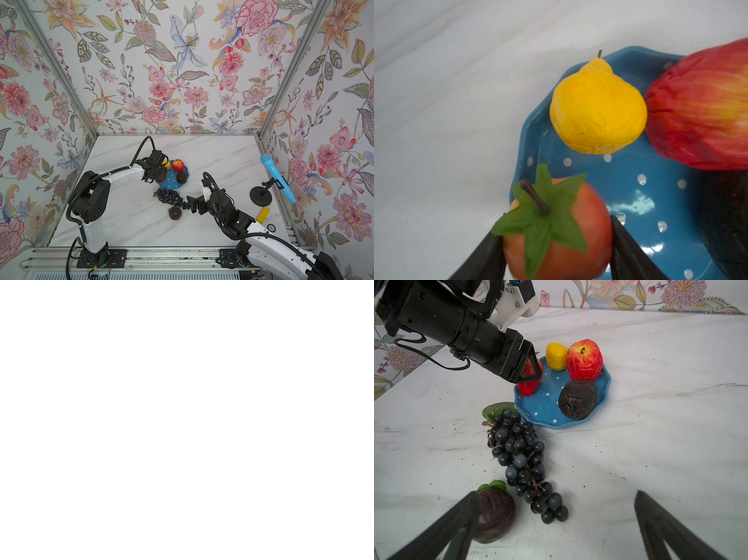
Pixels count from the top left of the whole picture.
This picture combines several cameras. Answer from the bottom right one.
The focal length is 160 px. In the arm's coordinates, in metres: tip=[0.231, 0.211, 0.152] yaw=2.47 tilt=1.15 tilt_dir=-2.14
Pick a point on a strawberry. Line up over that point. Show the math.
Strawberry: at (527, 387)
Where the gripper would land: (579, 527)
Offset right in the picture ~ -0.083 m
Offset up in the picture ~ 0.215 m
Picture right, in the arm's axes = (cos(yaw), sin(yaw)) = (cos(2.47), sin(2.47)) = (-0.783, 0.622)
Picture up, in the arm's axes = (-sin(yaw), cos(yaw)) = (-0.622, -0.783)
Move = offset right * picture right + offset up * picture up = -0.083 * (-0.783, 0.622) + 0.215 * (-0.622, -0.783) = (-0.069, -0.220) m
Target = tip + move = (0.231, 0.211) + (-0.069, -0.220) = (0.162, -0.009) m
Distance to move = sqrt((-0.069)**2 + (-0.220)**2) = 0.231 m
Already lined up (within 0.02 m)? 0.231 >= 0.02, so no
